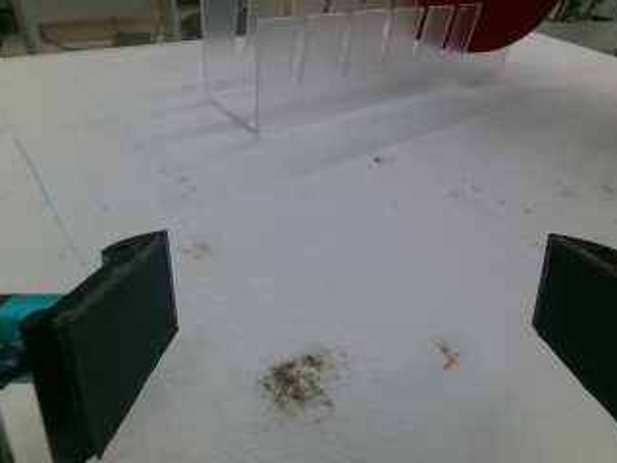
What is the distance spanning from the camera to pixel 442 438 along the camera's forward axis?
0.124 meters

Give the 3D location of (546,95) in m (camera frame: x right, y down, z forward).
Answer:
(0.229, -0.131, 0.397)

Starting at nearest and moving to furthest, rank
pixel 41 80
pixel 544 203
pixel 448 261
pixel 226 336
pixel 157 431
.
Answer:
pixel 157 431 < pixel 226 336 < pixel 448 261 < pixel 544 203 < pixel 41 80

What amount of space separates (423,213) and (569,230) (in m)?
0.079

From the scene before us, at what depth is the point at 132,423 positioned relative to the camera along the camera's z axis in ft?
0.386

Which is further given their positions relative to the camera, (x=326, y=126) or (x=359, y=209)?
(x=326, y=126)

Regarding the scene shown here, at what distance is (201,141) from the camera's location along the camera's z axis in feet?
0.830

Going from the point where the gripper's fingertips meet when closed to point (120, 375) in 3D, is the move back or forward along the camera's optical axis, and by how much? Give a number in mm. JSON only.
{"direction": "back", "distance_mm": 40}

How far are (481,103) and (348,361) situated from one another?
11.69 inches

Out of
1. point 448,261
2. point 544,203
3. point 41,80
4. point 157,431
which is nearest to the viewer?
point 157,431

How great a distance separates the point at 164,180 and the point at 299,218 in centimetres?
7.5

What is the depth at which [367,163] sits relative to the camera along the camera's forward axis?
253 millimetres

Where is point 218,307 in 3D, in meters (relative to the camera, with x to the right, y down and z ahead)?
(-0.033, 0.028, 0.154)

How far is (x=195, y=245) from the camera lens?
180mm

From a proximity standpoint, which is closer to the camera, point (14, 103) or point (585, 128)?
point (14, 103)

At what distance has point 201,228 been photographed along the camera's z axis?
7.46 inches

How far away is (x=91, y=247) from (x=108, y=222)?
17 millimetres

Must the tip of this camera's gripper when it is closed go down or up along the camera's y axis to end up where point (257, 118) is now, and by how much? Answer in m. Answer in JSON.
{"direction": "up", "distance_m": 0.077}

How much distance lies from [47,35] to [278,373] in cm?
192.7

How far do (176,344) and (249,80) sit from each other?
0.226m

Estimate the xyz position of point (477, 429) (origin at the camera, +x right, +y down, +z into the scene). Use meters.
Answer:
(0.052, 0.061, 0.128)

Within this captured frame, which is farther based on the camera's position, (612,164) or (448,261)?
(612,164)

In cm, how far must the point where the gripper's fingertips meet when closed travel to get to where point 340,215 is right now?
9.8

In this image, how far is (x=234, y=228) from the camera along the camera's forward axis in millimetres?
192

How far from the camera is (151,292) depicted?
3.32 inches

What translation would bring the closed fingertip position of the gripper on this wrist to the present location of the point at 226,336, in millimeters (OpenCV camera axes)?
(-40, 30, 32)

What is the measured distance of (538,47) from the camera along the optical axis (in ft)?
1.853
